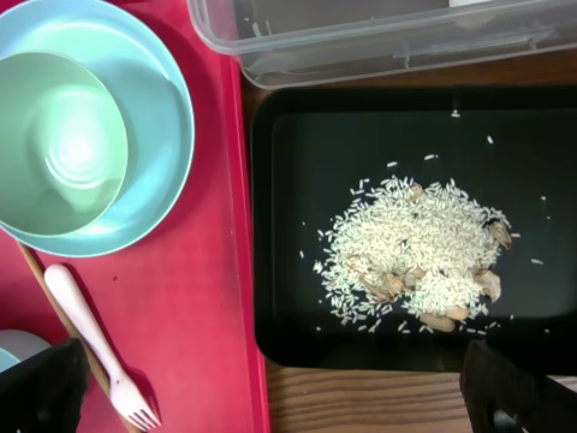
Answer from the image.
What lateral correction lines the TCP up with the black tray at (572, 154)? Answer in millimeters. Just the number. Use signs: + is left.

-208

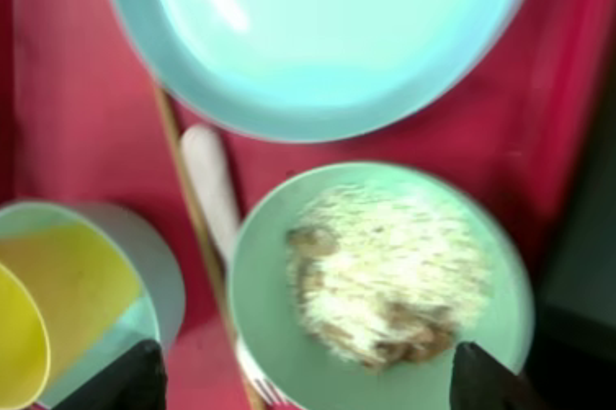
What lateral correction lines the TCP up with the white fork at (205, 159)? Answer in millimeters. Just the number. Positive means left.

+51

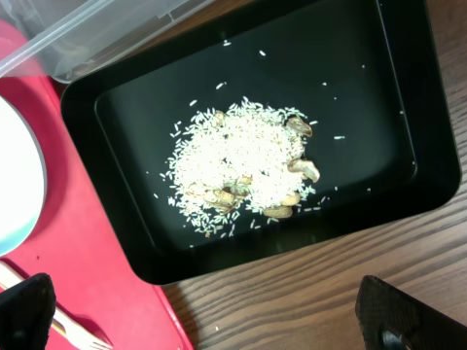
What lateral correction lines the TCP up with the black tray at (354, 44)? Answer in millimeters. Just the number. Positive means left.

-116

